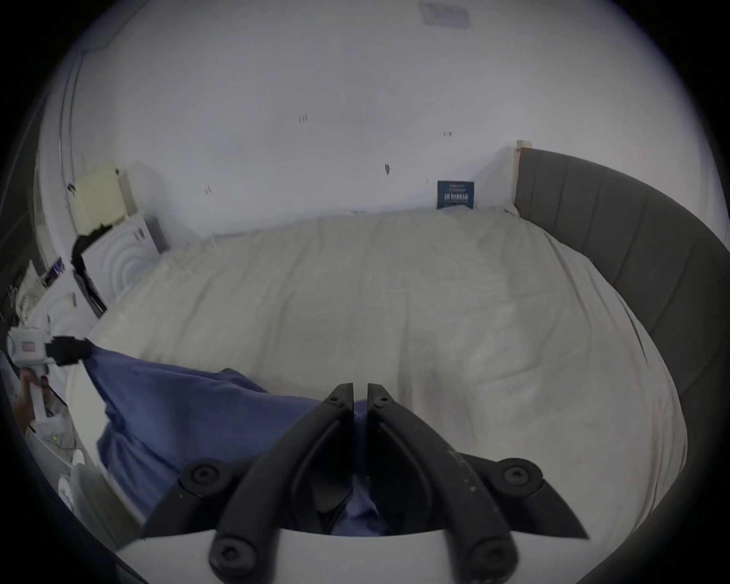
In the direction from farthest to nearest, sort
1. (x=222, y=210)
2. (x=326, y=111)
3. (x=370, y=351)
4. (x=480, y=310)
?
(x=222, y=210) > (x=326, y=111) > (x=480, y=310) > (x=370, y=351)

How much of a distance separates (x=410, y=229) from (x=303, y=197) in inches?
23.06

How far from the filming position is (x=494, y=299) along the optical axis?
14.39 inches

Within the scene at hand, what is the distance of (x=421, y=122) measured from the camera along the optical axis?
2.318ft

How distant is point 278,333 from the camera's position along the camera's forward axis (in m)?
0.374

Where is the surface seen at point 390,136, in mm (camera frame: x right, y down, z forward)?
(106, -663, 762)

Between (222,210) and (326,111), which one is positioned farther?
(222,210)

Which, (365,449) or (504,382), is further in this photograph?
(504,382)

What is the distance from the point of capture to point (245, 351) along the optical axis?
346mm

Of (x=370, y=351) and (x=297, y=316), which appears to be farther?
(x=297, y=316)

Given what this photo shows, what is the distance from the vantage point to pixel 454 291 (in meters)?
0.403

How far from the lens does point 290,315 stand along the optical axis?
16.12 inches

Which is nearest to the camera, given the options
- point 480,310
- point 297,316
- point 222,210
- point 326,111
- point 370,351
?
point 370,351

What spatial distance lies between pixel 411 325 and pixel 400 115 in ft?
2.854

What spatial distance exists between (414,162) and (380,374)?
34.99 inches

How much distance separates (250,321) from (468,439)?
43.0cm

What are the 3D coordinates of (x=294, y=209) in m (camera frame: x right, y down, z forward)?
(-0.356, -0.417, 0.993)

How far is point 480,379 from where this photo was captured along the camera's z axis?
258 millimetres

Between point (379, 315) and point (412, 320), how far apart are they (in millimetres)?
60

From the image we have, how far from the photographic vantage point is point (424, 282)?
440 mm

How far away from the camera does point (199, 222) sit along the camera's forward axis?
1.051m

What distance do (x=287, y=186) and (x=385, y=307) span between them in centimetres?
85.9

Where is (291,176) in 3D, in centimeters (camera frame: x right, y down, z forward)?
(-34.8, -54.9, 89.2)
